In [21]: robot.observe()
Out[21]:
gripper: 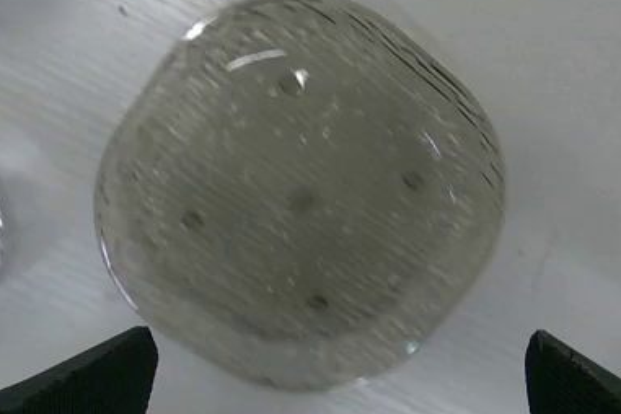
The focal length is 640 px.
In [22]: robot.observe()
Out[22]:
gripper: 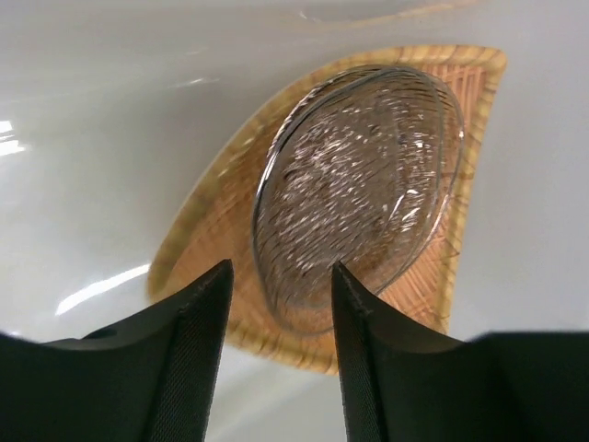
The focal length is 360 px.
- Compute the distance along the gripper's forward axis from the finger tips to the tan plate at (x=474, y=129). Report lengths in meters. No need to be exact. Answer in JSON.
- {"estimate_m": 0.12}
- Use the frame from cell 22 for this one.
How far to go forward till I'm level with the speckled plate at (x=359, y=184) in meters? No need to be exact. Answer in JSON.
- {"estimate_m": 0.07}
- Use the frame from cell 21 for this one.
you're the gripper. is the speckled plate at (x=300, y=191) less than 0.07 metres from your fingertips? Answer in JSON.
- {"estimate": false}
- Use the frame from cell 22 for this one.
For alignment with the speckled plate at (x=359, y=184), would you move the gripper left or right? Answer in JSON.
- {"estimate": "right"}
